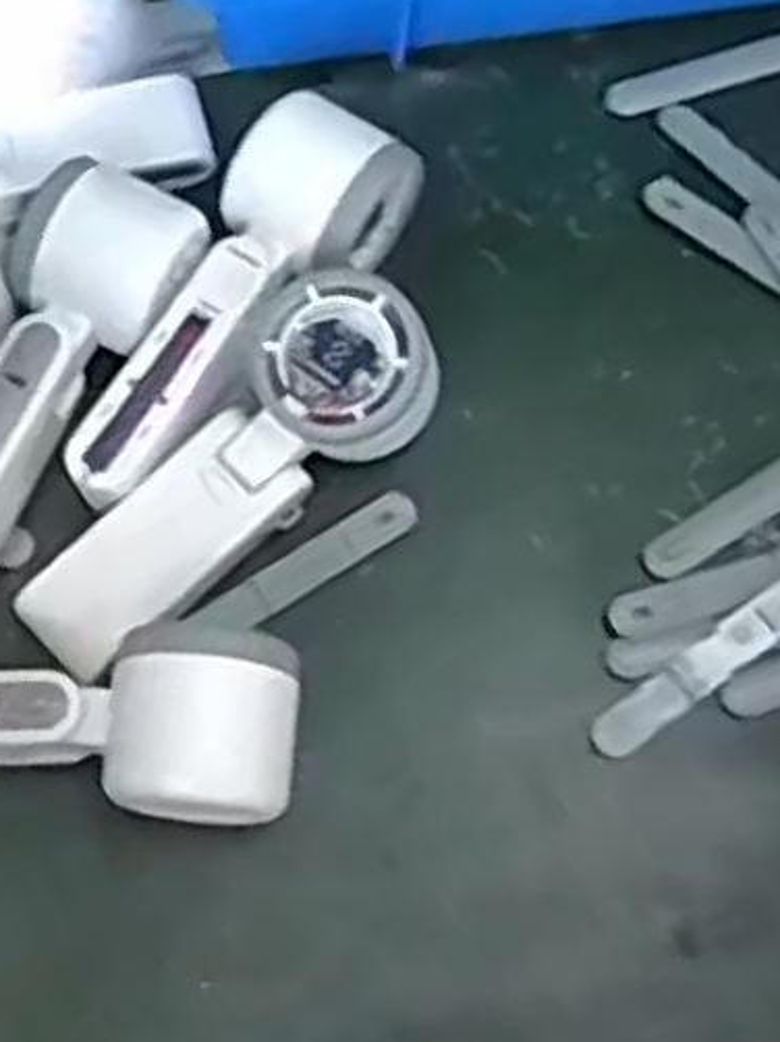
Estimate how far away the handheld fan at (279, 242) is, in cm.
51.1
